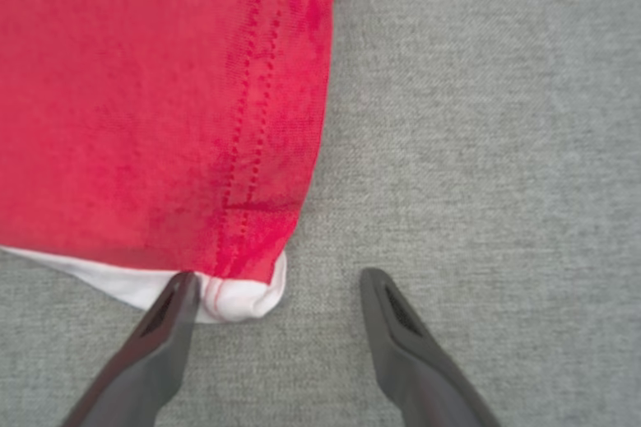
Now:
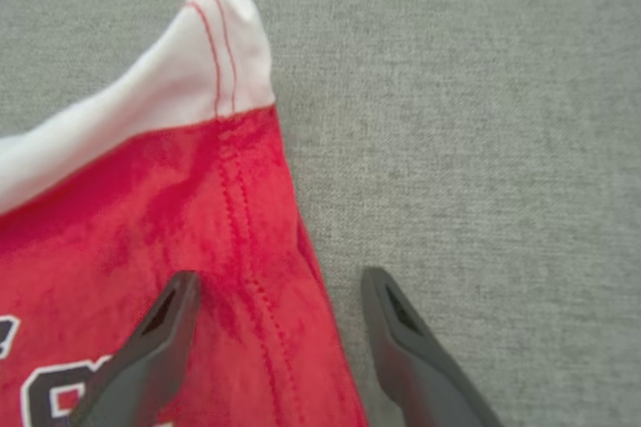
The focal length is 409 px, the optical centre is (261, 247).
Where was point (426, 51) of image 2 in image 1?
out of view
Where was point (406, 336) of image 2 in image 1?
on the gripper
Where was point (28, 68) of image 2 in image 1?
out of view
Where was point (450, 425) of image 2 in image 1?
on the gripper
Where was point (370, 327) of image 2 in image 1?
on the gripper
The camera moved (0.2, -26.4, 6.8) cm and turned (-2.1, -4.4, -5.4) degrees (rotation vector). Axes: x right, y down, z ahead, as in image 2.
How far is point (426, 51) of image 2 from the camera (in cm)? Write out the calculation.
Match in image 1: out of view, so can't triangulate
Estimated depth ≈ 12.8 cm
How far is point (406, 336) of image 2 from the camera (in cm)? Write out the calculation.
Match in image 1: it moves with the camera, so can't triangulate
Estimated depth ≈ 8.3 cm
